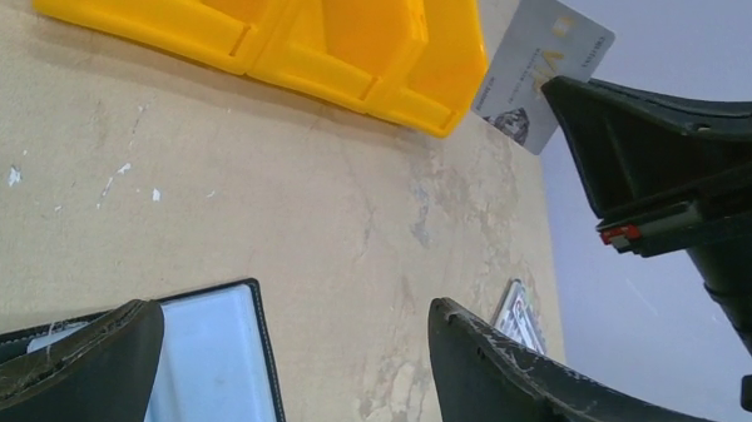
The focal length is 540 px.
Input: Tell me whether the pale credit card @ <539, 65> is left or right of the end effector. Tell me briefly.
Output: That's right.
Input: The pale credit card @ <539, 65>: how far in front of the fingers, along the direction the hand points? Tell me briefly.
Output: Estimated 0.184 meters.
